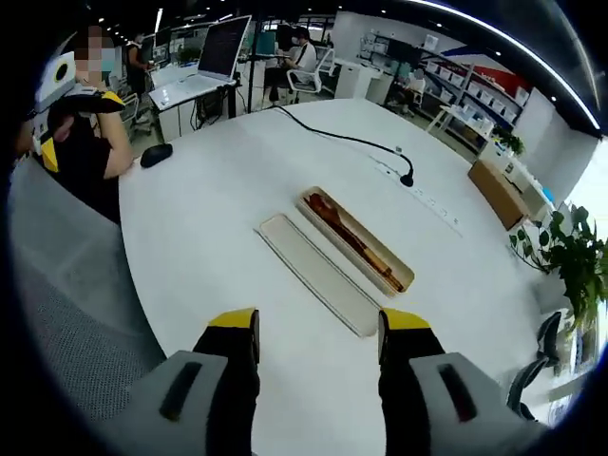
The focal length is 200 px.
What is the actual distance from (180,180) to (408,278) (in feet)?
1.55

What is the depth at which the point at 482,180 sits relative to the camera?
22.13 inches

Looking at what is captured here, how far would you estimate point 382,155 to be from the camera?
541 millimetres

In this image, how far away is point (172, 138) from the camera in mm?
1661

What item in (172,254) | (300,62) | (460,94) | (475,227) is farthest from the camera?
(460,94)

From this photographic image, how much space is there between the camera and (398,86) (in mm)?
3425

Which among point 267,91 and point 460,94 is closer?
point 267,91

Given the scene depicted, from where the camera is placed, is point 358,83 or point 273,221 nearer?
point 273,221

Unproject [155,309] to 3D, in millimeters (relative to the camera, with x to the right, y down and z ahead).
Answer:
(-224, 124, 197)

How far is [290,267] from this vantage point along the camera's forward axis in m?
0.28

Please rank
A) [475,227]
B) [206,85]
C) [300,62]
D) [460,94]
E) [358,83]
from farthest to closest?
[460,94], [358,83], [300,62], [206,85], [475,227]

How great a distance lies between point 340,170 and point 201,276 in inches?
14.23

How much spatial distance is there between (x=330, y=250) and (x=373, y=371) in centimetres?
19.6

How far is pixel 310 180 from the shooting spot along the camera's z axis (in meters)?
0.41

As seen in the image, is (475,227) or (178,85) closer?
(475,227)

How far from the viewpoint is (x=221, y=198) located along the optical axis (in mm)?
344

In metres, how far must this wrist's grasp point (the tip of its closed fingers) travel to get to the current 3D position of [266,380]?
0.16

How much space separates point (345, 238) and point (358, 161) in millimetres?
271

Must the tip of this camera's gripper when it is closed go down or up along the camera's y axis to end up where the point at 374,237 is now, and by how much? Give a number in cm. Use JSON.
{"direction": "up", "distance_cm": 3.1}

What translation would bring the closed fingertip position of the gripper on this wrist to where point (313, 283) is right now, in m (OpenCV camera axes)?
(-0.011, 0.031, 0.145)

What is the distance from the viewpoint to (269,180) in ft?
1.28

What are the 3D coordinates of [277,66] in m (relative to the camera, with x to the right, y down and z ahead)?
(-0.405, -1.766, 1.754)

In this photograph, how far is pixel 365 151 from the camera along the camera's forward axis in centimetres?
53.7

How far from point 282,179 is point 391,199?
23.9 cm

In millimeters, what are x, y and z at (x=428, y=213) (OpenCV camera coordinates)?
(269, -19, 415)

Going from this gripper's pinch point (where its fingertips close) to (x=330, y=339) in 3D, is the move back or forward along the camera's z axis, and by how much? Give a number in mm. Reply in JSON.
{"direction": "forward", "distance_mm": 98}

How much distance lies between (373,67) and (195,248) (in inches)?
196.44
